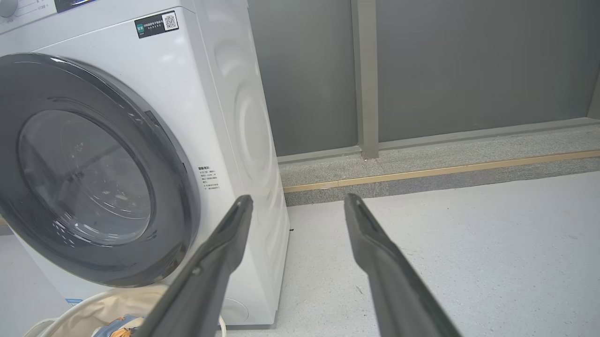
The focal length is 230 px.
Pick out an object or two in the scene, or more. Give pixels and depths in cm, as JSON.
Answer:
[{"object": "grey wall", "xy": [468, 60], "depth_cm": 116.5}]

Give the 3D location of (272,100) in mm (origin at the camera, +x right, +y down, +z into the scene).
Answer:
(-147, -368, 1282)

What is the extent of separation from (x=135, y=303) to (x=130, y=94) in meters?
0.515

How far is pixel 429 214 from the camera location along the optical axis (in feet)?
3.188

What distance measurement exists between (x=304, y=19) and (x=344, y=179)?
32.23 inches

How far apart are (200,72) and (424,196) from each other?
1090 millimetres

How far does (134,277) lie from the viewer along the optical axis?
508mm

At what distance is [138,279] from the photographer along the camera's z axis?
0.510 m

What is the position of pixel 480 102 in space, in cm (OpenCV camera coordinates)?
(99.8, -35.5, 124.3)

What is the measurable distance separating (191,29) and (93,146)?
31.7 cm

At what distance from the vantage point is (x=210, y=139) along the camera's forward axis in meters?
0.414

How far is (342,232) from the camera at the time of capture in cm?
94.3

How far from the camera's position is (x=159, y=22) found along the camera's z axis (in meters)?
0.333

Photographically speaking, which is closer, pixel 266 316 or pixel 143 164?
pixel 143 164

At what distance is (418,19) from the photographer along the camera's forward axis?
1102 millimetres

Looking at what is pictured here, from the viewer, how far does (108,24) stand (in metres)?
0.336

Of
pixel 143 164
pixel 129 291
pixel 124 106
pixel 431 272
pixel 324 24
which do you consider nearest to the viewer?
pixel 124 106

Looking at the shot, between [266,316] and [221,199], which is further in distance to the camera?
[266,316]
